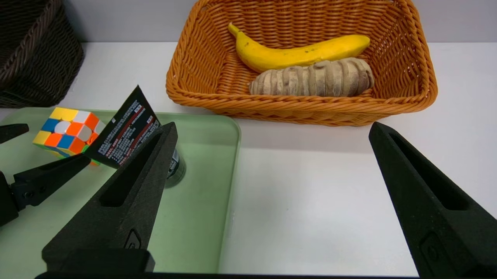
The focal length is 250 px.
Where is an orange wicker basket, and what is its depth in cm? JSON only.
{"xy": [290, 23], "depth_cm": 38.3}
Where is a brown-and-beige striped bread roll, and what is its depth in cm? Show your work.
Position in the image: (330, 78)
Endpoints: (254, 80), (372, 76)
Apparent size = √((372 − 254)² + (80 − 76)²) = 118 px
Physical size ≈ 14.2 cm
Depth = focal length × physical size / apparent size = 250 × 14.2 / 118 = 30.1 cm
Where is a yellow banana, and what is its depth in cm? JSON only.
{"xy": [263, 58], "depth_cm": 35.1}
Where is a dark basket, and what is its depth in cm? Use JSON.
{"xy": [40, 45], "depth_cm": 35.4}
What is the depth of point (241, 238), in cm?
28.9
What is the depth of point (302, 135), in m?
0.348
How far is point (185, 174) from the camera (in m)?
0.332
